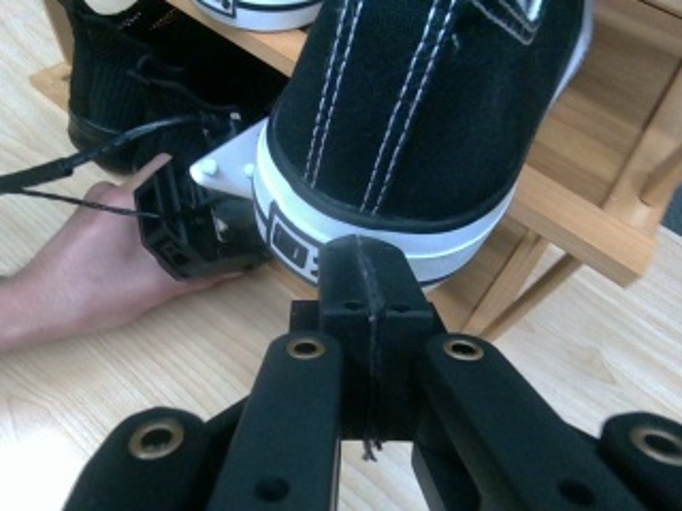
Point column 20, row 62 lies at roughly 17 in from the camera.
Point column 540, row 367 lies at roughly 14 in from the camera.
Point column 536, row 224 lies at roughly 7 in from the camera.
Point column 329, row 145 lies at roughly 4 in from the camera.
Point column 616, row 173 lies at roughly 8 in from the camera.
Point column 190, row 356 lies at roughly 12 in from the camera.
